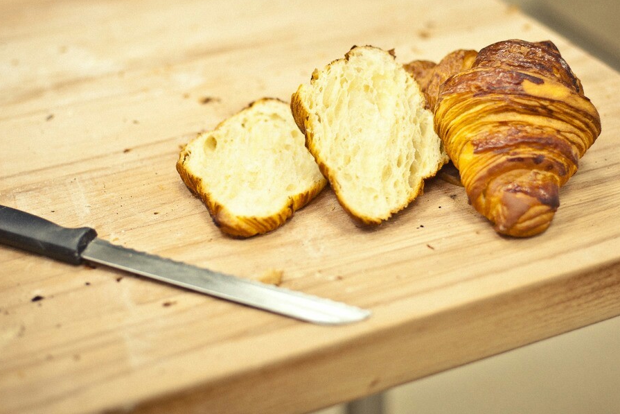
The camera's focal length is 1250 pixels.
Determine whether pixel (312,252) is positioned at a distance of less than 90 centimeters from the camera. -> Yes
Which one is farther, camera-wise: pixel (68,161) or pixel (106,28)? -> pixel (106,28)
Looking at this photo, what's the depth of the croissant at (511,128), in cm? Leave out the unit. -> 66.6
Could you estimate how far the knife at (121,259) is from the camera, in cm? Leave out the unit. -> 64.7
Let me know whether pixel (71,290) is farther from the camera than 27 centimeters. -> Yes
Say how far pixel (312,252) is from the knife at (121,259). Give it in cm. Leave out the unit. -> 9.9
